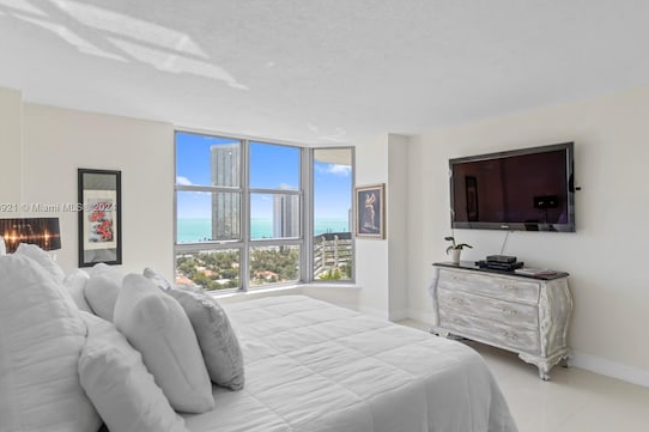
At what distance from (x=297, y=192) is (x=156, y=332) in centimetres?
431

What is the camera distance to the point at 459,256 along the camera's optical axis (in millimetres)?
4132

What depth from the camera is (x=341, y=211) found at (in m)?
5.65

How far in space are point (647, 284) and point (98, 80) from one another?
14.9ft

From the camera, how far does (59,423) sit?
1098 mm

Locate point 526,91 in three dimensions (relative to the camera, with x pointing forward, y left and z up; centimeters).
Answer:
(320, -168, 103)

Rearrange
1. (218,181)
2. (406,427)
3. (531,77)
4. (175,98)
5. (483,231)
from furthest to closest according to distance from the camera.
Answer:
1. (218,181)
2. (483,231)
3. (175,98)
4. (531,77)
5. (406,427)

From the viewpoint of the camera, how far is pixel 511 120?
3959 mm

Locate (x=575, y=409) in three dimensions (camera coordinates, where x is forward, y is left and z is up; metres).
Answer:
(2.72, -1.75, -1.35)

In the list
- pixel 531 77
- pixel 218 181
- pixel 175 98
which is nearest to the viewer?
pixel 531 77

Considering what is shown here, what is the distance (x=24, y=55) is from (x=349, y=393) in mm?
2827

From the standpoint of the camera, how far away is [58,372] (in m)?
1.13

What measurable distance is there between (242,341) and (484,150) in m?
3.29

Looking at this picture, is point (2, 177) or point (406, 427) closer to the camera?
point (406, 427)

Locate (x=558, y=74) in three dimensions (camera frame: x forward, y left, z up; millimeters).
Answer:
(2803, -1715, 1034)

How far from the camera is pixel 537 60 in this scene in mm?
2542

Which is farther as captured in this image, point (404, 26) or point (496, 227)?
point (496, 227)

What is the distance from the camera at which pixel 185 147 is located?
4826 millimetres

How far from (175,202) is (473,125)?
11.6 feet

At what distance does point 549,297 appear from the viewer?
3224 millimetres

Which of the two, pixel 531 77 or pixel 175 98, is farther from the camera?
pixel 175 98

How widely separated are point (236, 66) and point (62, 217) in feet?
7.81

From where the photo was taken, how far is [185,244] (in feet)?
15.7
